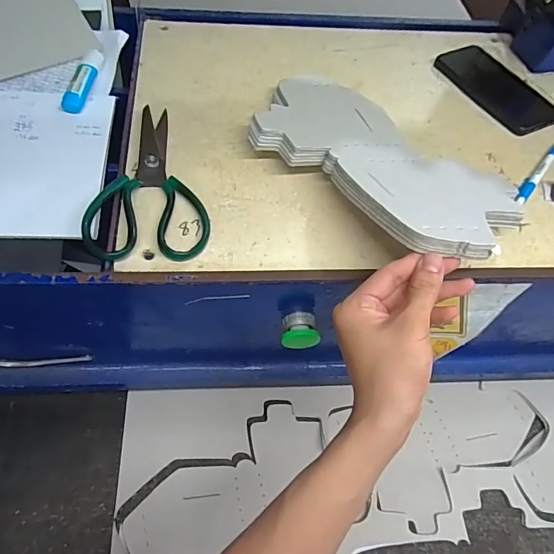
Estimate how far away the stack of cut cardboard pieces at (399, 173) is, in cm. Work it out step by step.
Edges: (277, 85), (516, 227)
Physical span across the line of sight: about 27.5 cm
Span in the image = sqrt((516 - 277)^2 + (227 - 85)^2) = 278 px
Focal length: about 430 px
Distance from the camera = focal length * physical span / span in the image = 430 * 27.5 / 278 = 42.5 cm
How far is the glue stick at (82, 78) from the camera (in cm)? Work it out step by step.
Edges: (95, 49), (68, 113)
Physical span across the line of sight: about 8.1 cm
Span in the image = sqrt((95 - 68)^2 + (113 - 49)^2) = 69 px
Distance from the camera = focal length * physical span / span in the image = 430 * 8.1 / 69 = 50.5 cm
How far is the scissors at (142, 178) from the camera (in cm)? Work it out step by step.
Edges: (165, 110), (165, 257)
Physical span across the line of sight: about 14.9 cm
Span in the image = 257 - 110 = 147 px
Distance from the camera = focal length * physical span / span in the image = 430 * 14.9 / 147 = 43.6 cm
